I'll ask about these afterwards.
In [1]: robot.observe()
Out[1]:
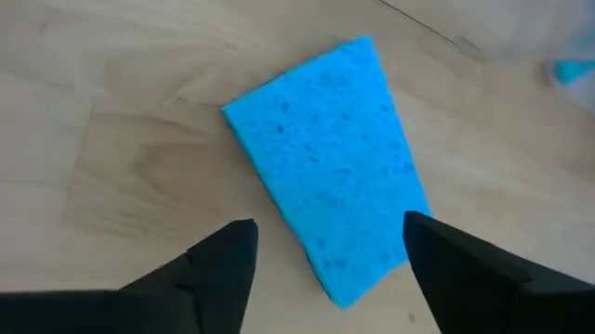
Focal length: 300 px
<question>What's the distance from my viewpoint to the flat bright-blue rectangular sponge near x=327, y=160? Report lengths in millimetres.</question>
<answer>about 123 mm</answer>
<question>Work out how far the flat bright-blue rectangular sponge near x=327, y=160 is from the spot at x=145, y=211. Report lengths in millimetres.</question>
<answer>about 76 mm</answer>
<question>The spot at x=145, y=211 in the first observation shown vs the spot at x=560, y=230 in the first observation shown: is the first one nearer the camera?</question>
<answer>yes</answer>
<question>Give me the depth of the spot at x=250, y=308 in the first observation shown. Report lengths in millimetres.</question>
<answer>about 147 mm</answer>
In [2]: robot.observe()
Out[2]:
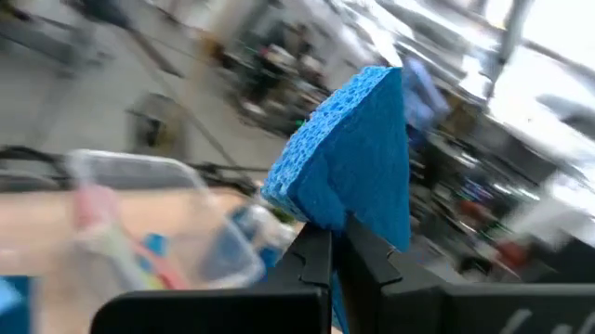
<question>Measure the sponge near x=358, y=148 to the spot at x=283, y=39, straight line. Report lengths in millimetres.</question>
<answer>about 5322 mm</answer>
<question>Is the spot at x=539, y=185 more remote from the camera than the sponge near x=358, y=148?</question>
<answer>yes</answer>
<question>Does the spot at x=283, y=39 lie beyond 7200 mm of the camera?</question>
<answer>no</answer>
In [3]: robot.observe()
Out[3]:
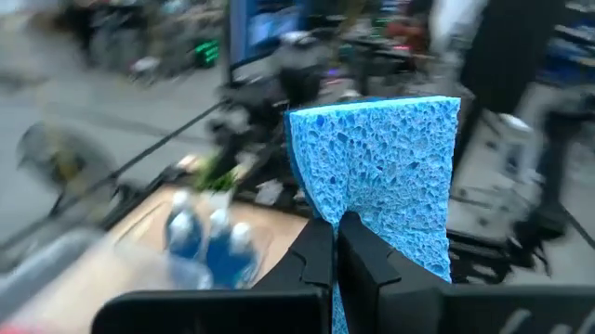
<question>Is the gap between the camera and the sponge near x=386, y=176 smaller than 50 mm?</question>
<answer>no</answer>
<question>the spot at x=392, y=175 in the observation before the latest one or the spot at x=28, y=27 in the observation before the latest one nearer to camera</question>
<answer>the spot at x=392, y=175 in the observation before the latest one</answer>
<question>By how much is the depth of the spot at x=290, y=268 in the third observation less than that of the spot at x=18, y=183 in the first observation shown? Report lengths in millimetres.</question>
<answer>38 mm</answer>
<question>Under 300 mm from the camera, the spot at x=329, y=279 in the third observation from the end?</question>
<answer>yes</answer>
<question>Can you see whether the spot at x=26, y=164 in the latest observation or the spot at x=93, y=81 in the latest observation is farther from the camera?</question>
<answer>the spot at x=93, y=81 in the latest observation</answer>
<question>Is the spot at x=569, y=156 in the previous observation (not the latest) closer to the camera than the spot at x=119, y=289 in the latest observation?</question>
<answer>no</answer>
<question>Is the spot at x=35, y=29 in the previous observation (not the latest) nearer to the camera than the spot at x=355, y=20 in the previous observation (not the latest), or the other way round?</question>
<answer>the spot at x=35, y=29 in the previous observation (not the latest)</answer>
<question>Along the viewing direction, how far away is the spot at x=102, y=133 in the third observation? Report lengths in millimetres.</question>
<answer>about 2974 mm</answer>
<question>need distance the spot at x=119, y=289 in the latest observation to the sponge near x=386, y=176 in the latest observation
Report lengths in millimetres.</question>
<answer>about 623 mm</answer>
